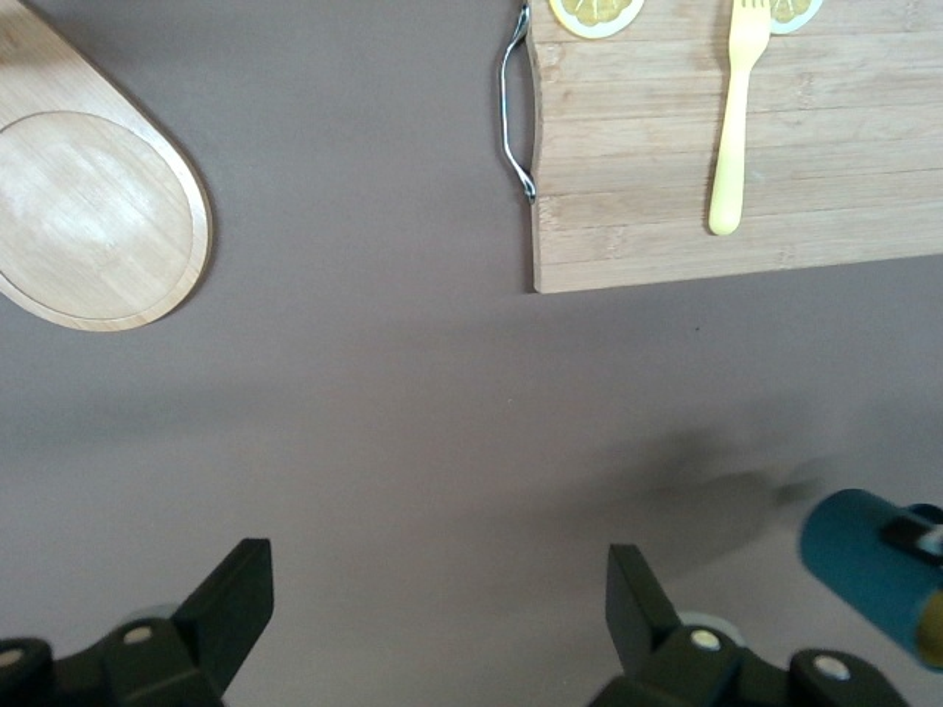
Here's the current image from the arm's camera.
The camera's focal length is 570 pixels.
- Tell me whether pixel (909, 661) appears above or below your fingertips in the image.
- below
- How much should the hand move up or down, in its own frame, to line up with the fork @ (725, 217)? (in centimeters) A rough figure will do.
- 14 cm up
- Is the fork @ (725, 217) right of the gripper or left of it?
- right
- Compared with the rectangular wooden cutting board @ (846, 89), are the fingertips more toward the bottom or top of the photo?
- bottom
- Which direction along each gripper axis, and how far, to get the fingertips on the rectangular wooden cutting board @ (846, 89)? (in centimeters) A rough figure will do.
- 26 cm right, 22 cm up, 24 cm forward
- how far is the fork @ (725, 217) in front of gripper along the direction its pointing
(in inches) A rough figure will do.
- 9 in
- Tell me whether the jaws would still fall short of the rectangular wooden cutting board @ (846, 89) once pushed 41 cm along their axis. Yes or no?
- no
